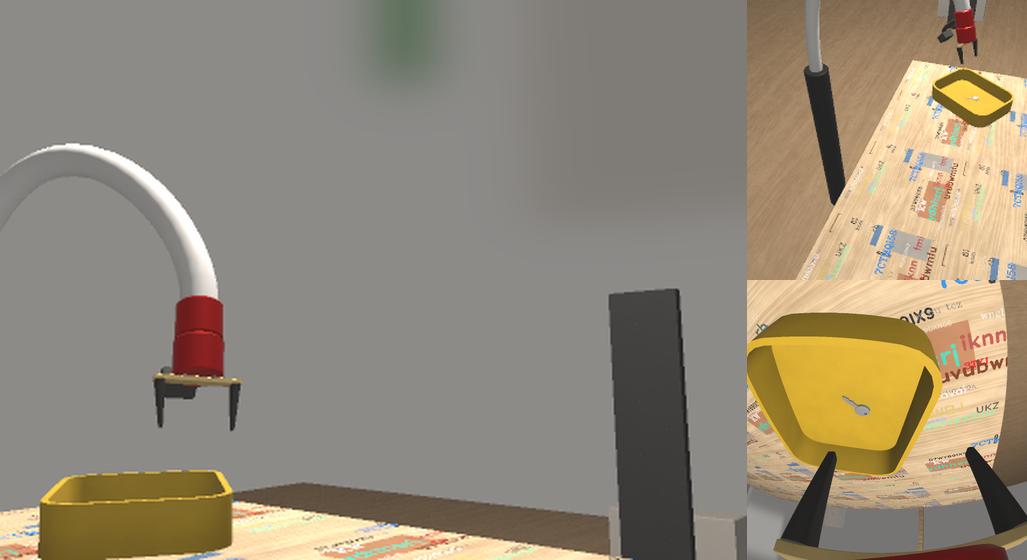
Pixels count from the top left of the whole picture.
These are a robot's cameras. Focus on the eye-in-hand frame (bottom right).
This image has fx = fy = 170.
Work out whether the tray at (832, 373) or the spot at pixel (975, 433) is the more distant one.
The spot at pixel (975, 433) lies farther out.
distance from camera to the spot at pixel (852, 488)? (in m)
About 0.555 m from the camera.
distance from camera to the key at (859, 408)? (in m)
Its depth is about 0.208 m.
Is the camera closer to the spot at pixel (771, 314) than to the spot at pixel (883, 401)?
Yes.
Does the camera see the spot at pixel (865, 316) at a greater distance than the spot at pixel (956, 420)?
No.
Say whether the spot at pixel (748, 436) is located less than 0.22 m from the camera that shot this.
No.
